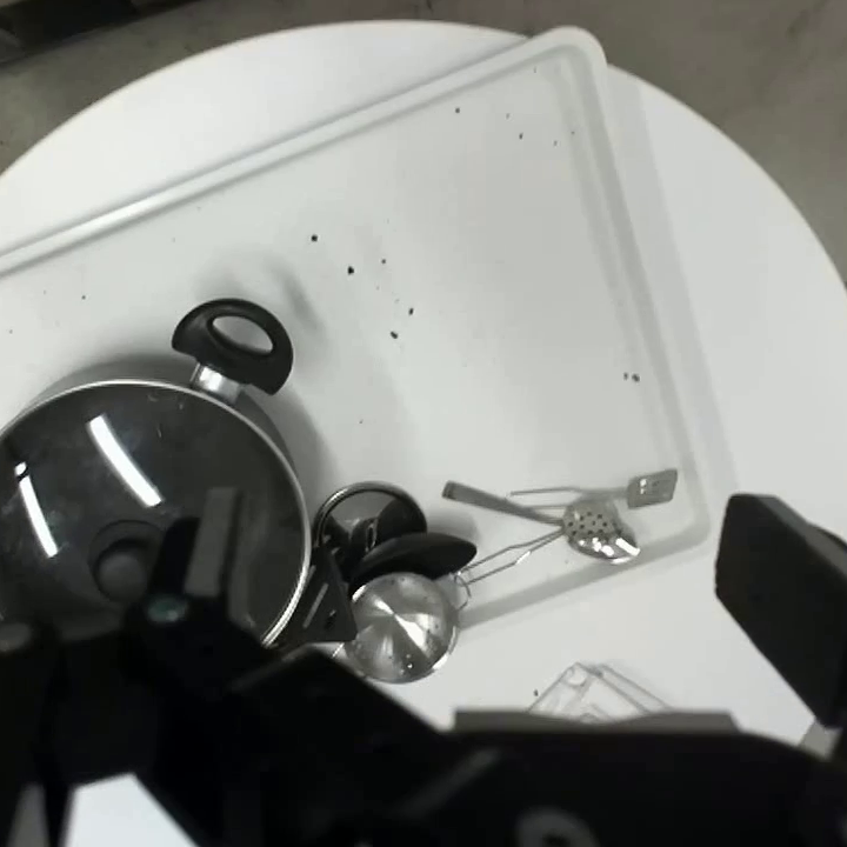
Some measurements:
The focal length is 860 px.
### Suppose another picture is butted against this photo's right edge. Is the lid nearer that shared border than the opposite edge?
No

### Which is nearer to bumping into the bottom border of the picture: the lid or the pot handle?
The lid

